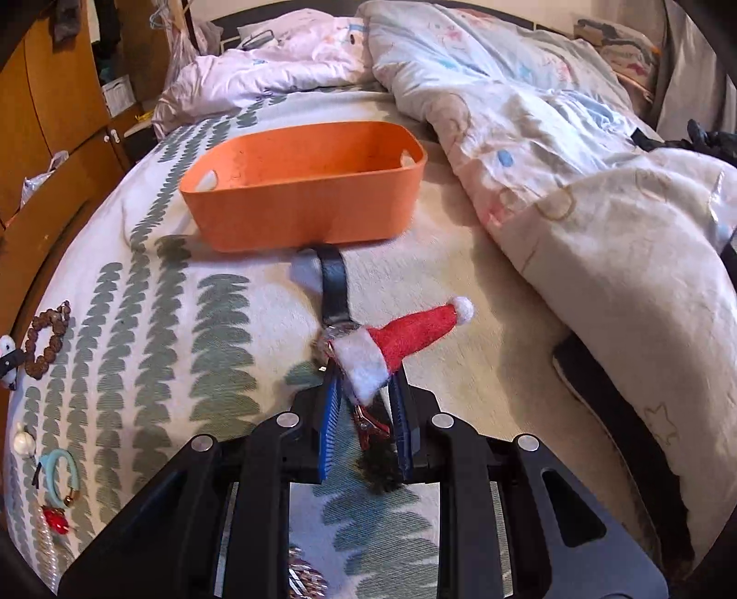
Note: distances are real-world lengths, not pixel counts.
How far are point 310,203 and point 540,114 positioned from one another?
28.8cm

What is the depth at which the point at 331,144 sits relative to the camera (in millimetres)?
281

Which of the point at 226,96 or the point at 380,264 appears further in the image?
the point at 226,96

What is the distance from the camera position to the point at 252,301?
0.194 m

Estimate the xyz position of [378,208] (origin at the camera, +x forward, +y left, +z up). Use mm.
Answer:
(199, -11, 63)

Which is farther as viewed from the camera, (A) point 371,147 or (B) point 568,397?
(A) point 371,147

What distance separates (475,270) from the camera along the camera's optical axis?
0.685 feet

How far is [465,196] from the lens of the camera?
266 millimetres

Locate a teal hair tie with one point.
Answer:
[62,475]

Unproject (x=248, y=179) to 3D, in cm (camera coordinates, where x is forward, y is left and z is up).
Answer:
(28.9, 13.2, 13.3)

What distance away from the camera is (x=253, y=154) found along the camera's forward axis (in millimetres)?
273

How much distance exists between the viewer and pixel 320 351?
17.2 centimetres

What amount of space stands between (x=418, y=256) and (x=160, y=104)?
988 mm

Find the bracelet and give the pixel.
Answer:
(46, 341)

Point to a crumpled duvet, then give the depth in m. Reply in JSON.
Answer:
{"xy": [576, 184], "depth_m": 0.152}

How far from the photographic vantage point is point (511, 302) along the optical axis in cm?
19.0

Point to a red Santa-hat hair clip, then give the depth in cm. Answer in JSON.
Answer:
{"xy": [401, 343], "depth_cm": 11.3}

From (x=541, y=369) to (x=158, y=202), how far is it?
51.1 centimetres

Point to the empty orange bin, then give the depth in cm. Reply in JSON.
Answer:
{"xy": [304, 198], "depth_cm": 18.0}

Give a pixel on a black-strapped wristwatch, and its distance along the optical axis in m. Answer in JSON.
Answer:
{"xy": [334, 286], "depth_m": 0.187}

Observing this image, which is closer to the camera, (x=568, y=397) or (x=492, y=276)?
(x=568, y=397)

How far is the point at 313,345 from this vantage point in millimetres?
177

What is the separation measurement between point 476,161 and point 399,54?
0.585 metres
